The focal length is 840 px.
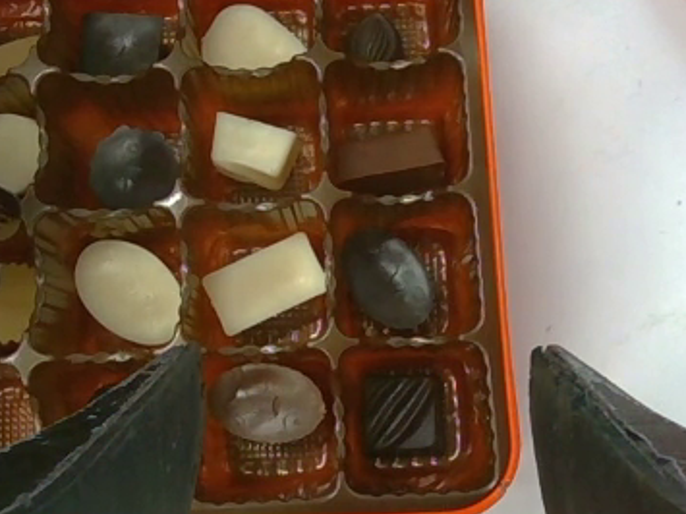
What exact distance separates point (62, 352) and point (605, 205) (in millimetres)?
186

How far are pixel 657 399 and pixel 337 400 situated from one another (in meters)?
0.110

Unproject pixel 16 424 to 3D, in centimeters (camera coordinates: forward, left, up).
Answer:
(26.2, 10.1, -5.2)

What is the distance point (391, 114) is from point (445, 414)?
3.92 inches

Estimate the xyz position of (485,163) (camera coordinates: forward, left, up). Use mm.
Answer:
(235, -41, 26)

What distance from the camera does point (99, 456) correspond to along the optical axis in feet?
0.308

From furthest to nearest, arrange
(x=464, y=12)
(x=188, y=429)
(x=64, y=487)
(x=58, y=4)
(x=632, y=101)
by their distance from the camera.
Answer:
(x=632, y=101), (x=58, y=4), (x=464, y=12), (x=188, y=429), (x=64, y=487)

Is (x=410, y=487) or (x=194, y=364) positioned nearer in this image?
(x=194, y=364)

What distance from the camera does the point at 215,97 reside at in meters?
0.265

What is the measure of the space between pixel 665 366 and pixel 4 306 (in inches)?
8.53

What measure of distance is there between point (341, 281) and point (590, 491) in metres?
0.163

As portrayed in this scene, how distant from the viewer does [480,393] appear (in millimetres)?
247

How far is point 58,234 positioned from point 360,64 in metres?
0.105

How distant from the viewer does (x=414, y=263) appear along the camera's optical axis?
26.1 centimetres

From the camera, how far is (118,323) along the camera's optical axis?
0.867 ft

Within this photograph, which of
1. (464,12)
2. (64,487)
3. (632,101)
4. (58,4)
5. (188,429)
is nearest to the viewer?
(64,487)

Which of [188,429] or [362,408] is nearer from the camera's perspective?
[188,429]

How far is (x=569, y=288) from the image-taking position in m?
0.284

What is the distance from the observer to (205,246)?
26.6 cm

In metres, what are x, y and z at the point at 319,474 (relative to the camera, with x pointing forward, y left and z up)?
(0.261, 0.007, -0.068)

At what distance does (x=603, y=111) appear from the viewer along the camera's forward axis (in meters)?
0.296

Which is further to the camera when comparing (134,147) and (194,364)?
(134,147)

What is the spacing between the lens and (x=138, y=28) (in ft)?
0.911
